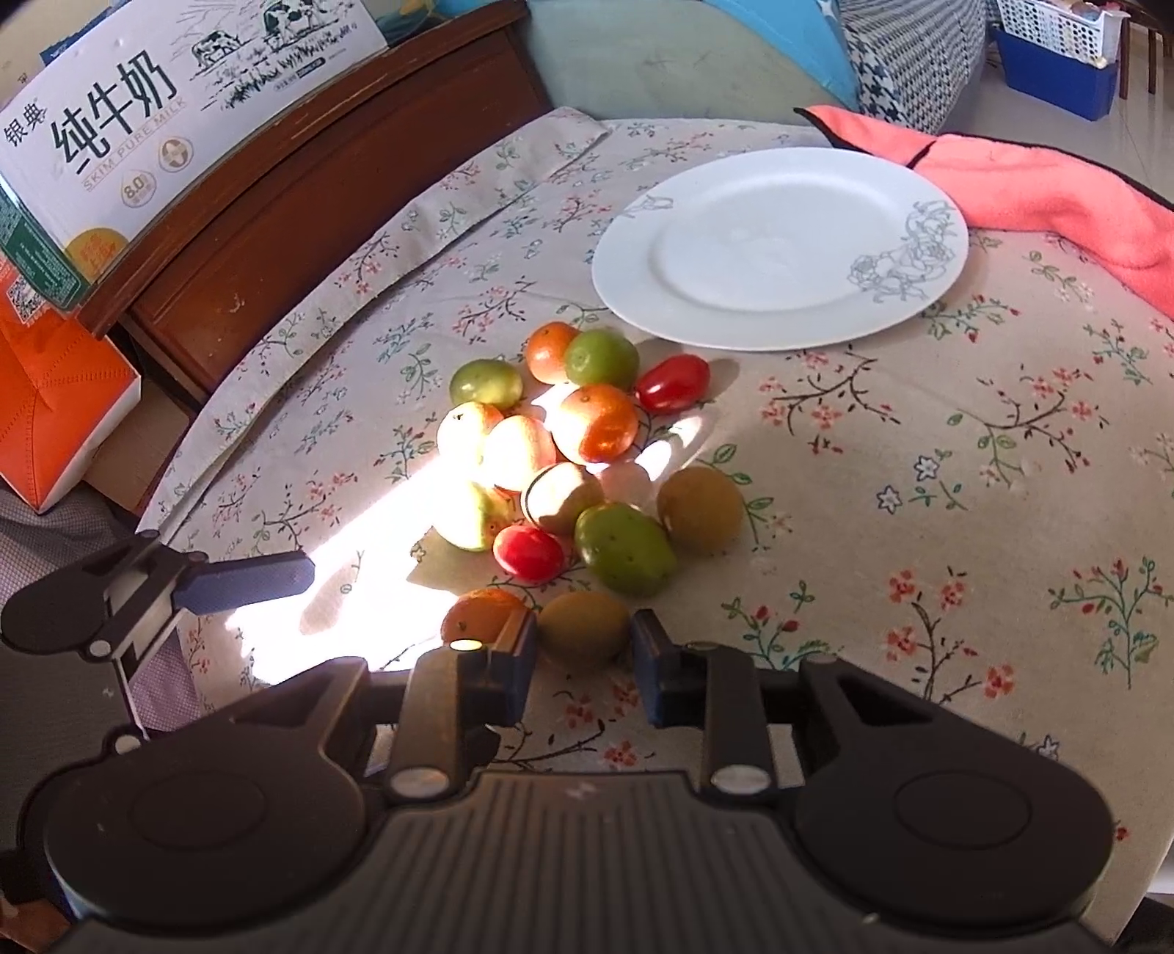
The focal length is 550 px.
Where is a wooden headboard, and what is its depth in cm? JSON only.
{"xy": [218, 269], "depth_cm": 32.2}
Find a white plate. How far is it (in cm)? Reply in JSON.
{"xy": [776, 249], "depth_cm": 25.2}
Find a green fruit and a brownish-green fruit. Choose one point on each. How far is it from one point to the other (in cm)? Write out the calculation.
Green fruit: pixel (621, 544), depth ≈ 17.2 cm
Brownish-green fruit: pixel (580, 627), depth ≈ 14.2 cm
Offset across the image ≈ 2.3 cm
Depth offset = 17.2 - 14.2 = 3.0 cm
Total distance = √(offset across the image² + depth offset²) = √(2.3² + 3.0²) = 3.8 cm
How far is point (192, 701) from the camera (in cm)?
23.6
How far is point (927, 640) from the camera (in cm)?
13.8
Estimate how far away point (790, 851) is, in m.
0.044
